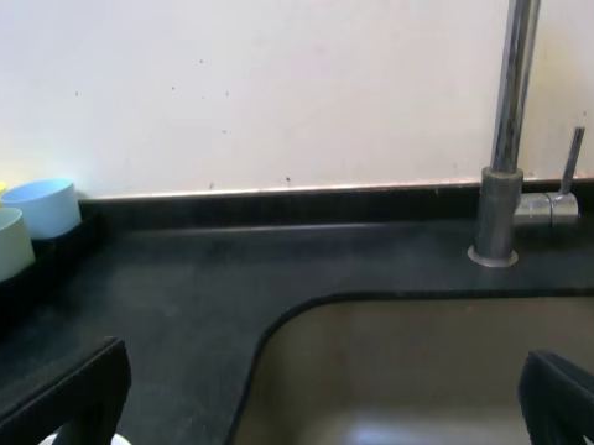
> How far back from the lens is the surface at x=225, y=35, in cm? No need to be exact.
43cm.
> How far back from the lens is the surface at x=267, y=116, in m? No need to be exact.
0.46m.
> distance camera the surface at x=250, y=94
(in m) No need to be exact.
0.45m.
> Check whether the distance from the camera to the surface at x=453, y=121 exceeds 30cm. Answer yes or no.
Yes.
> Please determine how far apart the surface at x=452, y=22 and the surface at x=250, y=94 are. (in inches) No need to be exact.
9in.
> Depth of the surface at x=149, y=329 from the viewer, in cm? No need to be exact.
36cm.
